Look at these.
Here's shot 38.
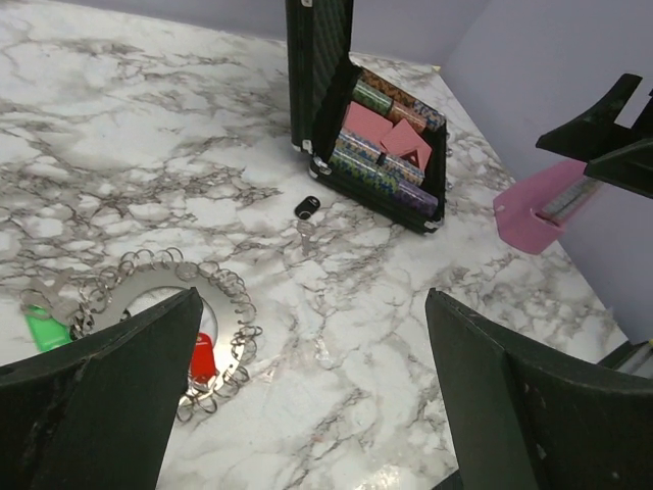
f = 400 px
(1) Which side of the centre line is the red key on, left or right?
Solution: left
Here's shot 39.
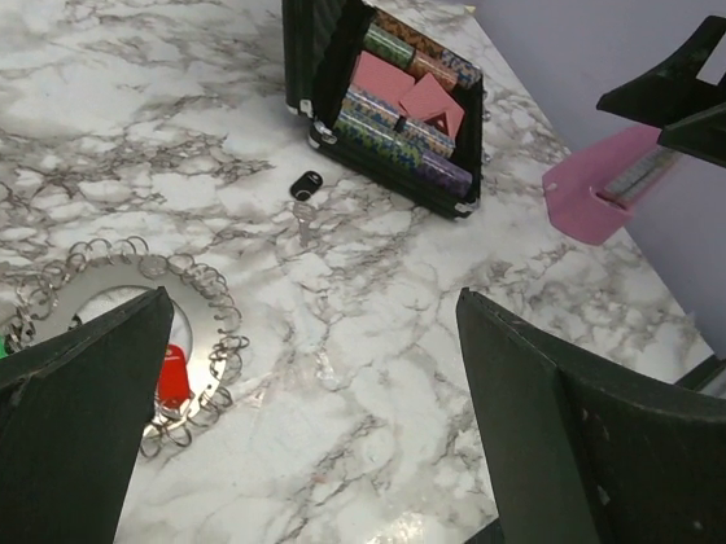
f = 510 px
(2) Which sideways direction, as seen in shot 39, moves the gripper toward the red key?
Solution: left
